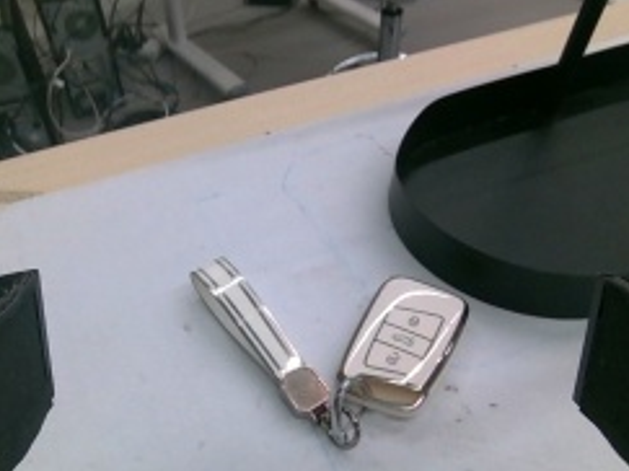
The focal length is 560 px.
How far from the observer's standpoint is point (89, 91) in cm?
157.6

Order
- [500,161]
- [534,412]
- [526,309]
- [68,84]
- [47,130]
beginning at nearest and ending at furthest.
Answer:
[534,412]
[526,309]
[500,161]
[47,130]
[68,84]

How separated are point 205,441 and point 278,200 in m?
0.15

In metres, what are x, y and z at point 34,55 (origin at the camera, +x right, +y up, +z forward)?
(-0.718, 0.463, 1.395)

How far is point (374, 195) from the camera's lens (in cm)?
33.2

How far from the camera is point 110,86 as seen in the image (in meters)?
1.60

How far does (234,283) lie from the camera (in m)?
0.26

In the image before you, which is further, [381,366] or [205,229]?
[205,229]

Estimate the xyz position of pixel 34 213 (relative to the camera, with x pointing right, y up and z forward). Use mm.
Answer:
(-166, 13, 319)

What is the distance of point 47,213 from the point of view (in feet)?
1.05

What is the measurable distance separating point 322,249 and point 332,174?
6.4 centimetres

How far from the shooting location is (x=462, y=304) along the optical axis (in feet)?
0.84

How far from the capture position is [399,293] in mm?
258

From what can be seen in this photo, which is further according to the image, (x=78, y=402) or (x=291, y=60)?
(x=291, y=60)

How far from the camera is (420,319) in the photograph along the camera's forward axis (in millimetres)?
247

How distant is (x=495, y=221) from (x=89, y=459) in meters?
0.23

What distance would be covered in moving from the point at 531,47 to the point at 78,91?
4.581 ft

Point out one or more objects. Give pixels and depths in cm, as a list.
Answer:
- fob (402, 342): 23.8 cm
